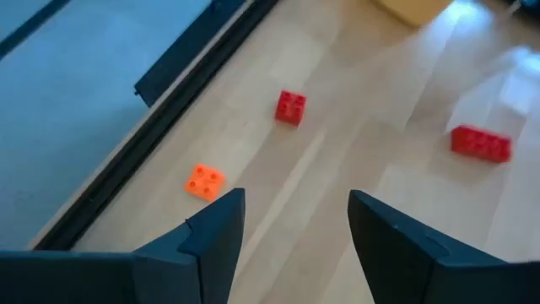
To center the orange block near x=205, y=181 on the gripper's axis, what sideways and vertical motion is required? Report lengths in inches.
Move 3.3 inches to the left and 2.8 inches down.
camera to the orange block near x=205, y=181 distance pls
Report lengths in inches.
The depth is 11.6 inches.
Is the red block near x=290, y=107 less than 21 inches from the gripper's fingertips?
yes
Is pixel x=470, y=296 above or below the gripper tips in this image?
Pixel x=470, y=296 appears below the gripper tips in the image.
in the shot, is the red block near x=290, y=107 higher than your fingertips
Yes.
